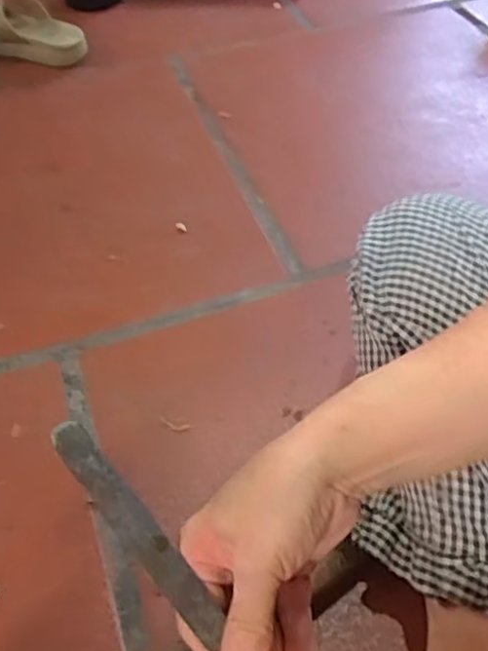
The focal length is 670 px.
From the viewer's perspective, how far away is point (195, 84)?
96.9cm

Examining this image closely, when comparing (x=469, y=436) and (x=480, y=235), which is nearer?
(x=469, y=436)

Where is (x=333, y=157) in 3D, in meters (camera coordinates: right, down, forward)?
(0.116, -0.218, 0.861)

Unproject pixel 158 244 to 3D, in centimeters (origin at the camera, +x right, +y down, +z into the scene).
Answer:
(-9.8, -9.4, 77.1)

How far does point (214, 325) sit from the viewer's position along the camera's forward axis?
692mm

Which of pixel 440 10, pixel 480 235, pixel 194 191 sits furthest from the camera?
pixel 440 10

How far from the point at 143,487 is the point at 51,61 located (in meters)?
0.703

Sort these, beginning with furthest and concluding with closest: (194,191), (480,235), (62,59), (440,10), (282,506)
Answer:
(440,10)
(62,59)
(194,191)
(480,235)
(282,506)

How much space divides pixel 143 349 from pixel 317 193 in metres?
0.305

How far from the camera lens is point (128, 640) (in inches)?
20.49

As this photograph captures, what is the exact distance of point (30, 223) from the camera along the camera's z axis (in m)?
0.796

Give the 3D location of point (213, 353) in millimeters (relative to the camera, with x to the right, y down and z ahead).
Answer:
(-30, 27, 669)

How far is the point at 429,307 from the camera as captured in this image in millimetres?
476

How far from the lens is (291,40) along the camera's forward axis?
1.064 metres

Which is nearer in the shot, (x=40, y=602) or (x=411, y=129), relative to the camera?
(x=40, y=602)

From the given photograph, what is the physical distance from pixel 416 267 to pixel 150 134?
498mm

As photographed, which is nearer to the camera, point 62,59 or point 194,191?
point 194,191

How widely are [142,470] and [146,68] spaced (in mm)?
635

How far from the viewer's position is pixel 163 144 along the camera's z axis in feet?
2.828

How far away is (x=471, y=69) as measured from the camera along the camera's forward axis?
3.283 ft

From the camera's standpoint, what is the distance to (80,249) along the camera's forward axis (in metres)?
0.762

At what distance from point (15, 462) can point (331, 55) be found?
76.7 centimetres

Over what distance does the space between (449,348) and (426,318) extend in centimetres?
14.7
